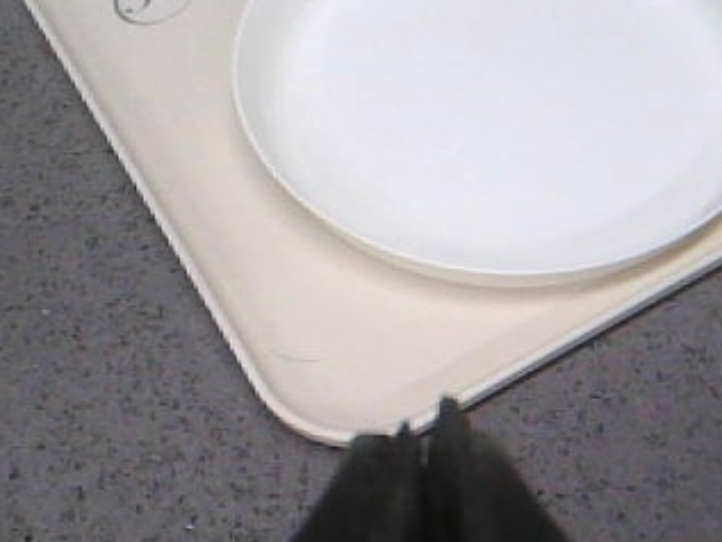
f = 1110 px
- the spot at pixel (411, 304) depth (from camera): 33.7 cm.
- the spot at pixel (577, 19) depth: 39.8 cm.
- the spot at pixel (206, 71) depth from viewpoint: 39.9 cm.
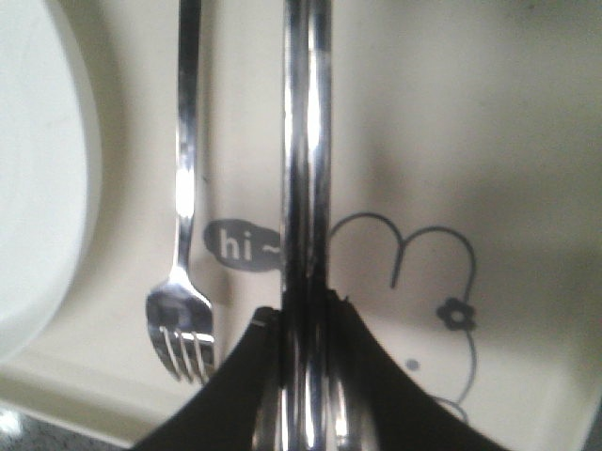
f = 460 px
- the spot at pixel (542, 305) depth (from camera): 14.3 cm.
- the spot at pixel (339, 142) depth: 14.3 cm.
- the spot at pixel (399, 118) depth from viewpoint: 13.8 cm.
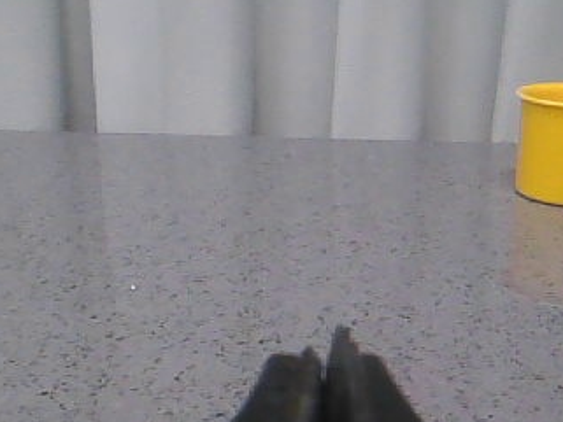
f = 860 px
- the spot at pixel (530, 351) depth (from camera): 35.4 cm.
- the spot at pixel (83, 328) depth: 37.8 cm.
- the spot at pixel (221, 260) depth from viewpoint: 45.4 cm.
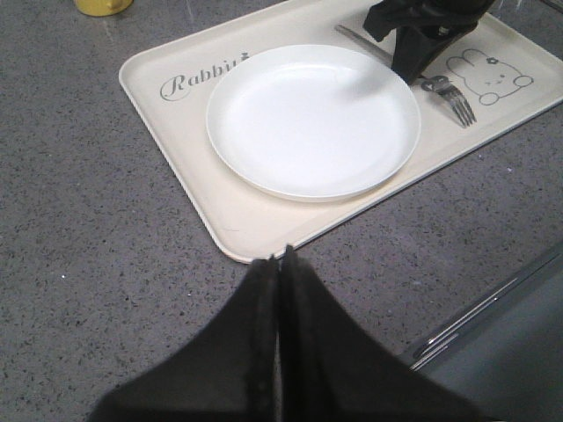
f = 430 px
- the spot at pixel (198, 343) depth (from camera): 7.7 cm.
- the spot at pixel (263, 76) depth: 41.6 cm.
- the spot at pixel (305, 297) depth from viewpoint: 9.4 cm.
